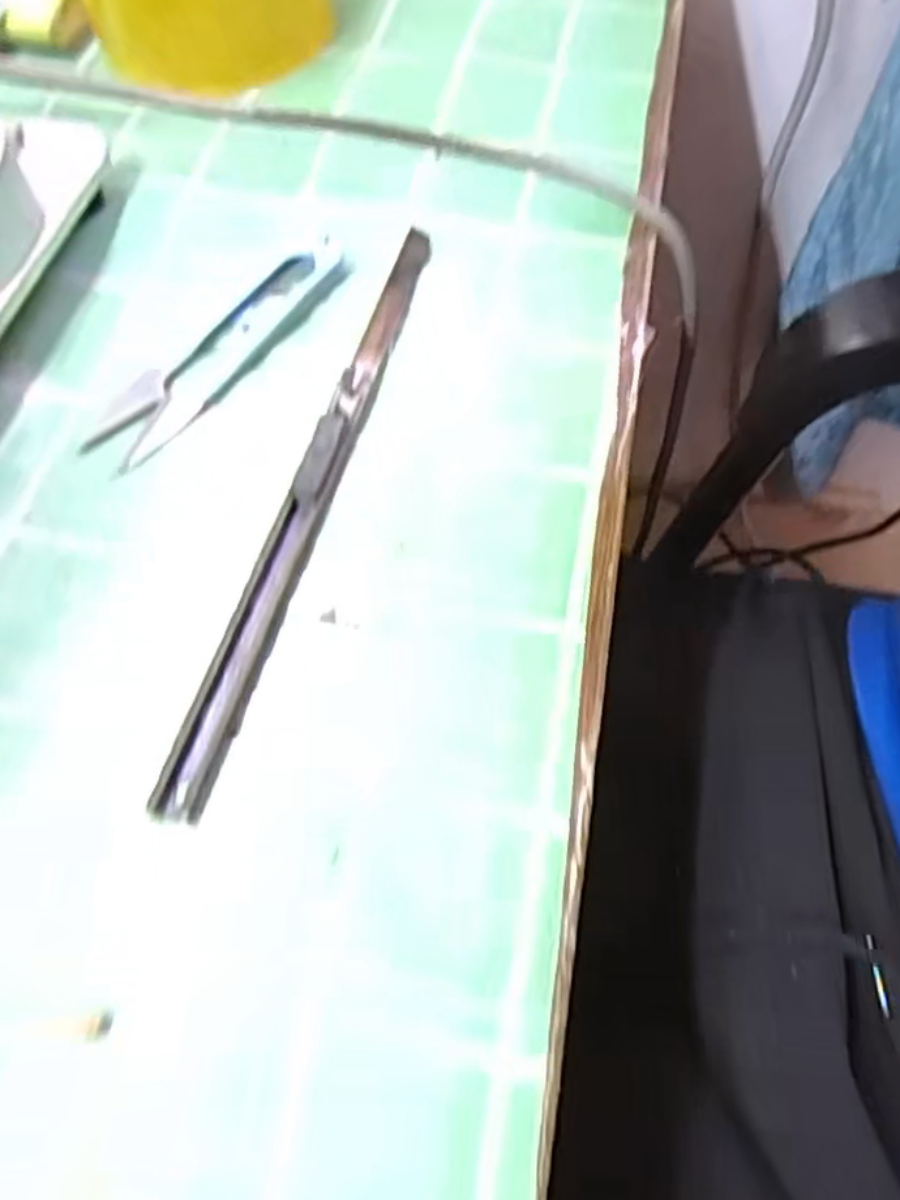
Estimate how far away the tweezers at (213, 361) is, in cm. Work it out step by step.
Edge pixels: (84, 454), (331, 249)
Actual span across the view ≈ 9.8 cm
Span in the image = √((331 − 84)² + (454 − 249)²) = 321 px
Focal length ≈ 820 px
Distance from the camera = focal length × actual span / span in the image = 820 × 9.8 / 321 = 25.0 cm
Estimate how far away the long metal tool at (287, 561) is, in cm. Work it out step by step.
Edge pixels: (426, 235), (171, 820)
Actual span across the view ≈ 17.6 cm
Span in the image = √((426 − 171)² + (820 − 235)²) = 638 px
Distance from the camera = focal length × actual span / span in the image = 820 × 17.6 / 638 = 22.6 cm
